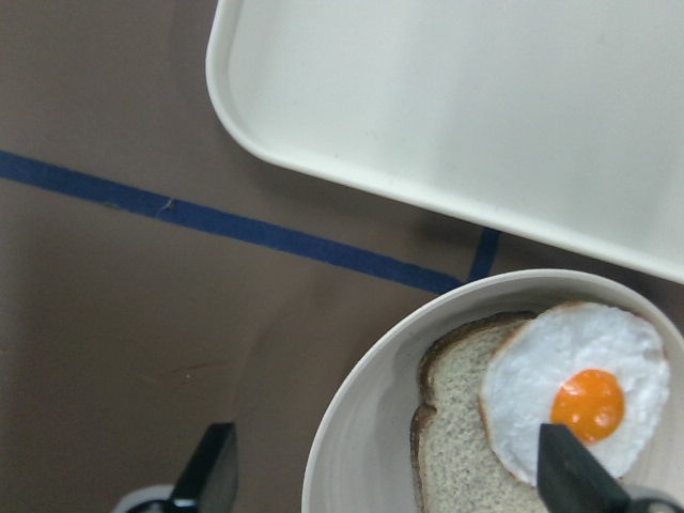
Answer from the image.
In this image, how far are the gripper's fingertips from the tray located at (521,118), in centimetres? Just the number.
14.9
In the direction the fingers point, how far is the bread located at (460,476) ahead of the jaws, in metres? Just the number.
0.059
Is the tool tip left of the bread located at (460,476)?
Yep
